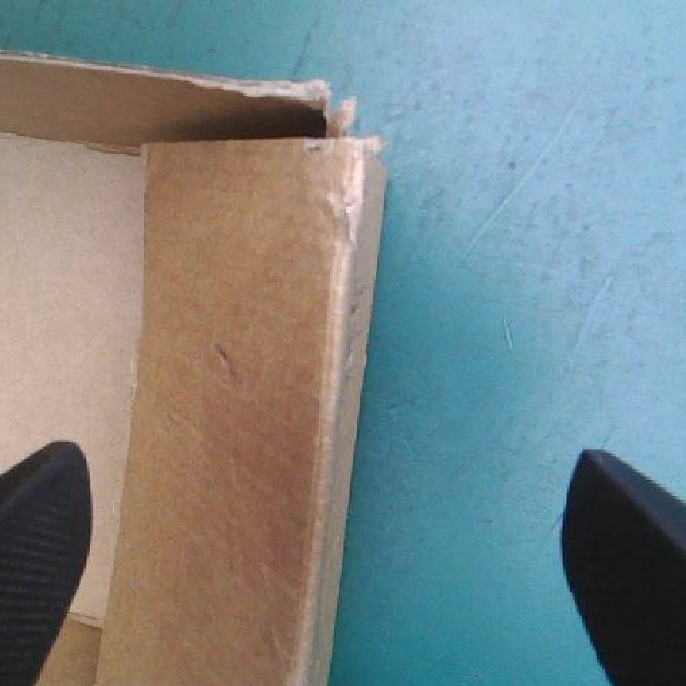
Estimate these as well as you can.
(1) aligned with the brown box at (120, 257) within 40 millimeters?
Solution: No
(2) Along the gripper's forward direction, how far do the fingertips have left to the brown box at (120, 257)? Roughly is fine. Reply in plain English.
Solution: I'd say 142 millimeters.
